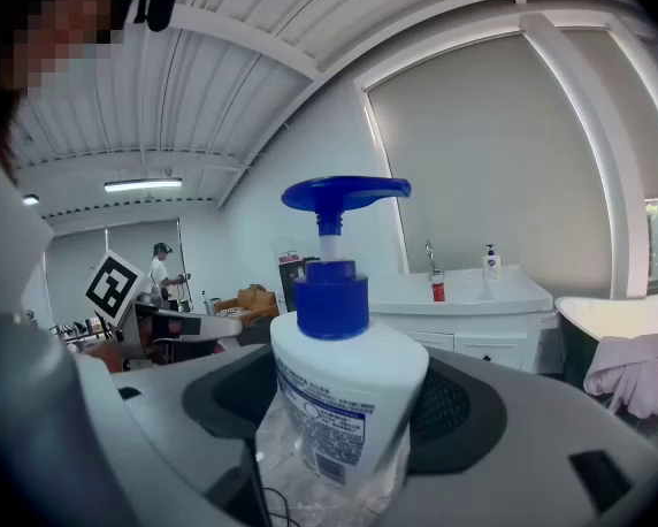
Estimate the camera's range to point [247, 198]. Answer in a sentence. The camera is separated from point [247, 198] by 273.7 cm.
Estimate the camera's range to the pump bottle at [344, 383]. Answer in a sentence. The camera is separated from the pump bottle at [344, 383] by 6.3 cm.
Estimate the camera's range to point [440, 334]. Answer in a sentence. The camera is separated from point [440, 334] by 63.0 cm.
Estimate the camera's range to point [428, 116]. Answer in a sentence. The camera is separated from point [428, 116] by 93.0 cm.
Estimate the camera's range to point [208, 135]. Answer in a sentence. The camera is separated from point [208, 135] by 174.8 cm.
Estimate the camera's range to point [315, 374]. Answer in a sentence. The camera is separated from point [315, 374] by 6.7 cm.
